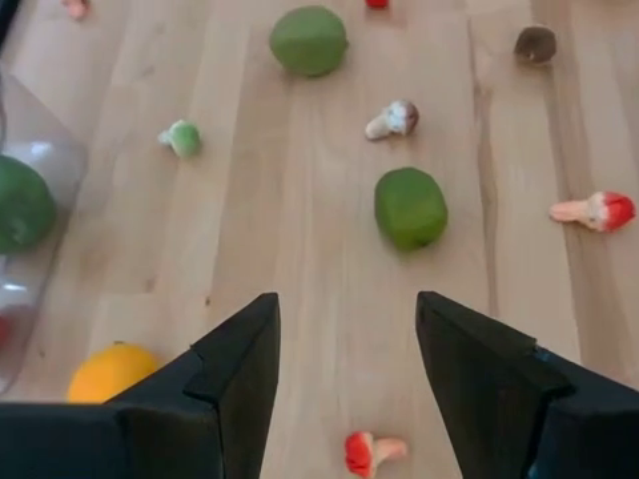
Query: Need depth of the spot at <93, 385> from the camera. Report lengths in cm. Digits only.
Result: 24.8
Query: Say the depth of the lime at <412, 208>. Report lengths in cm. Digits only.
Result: 26.3
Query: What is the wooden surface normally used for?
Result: It is normally used for setting things on or working at.
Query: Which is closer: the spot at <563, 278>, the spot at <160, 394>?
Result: spot at <160, 394>
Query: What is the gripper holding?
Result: Nothing
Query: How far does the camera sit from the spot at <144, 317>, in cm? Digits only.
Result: 31.4
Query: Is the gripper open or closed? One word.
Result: Open
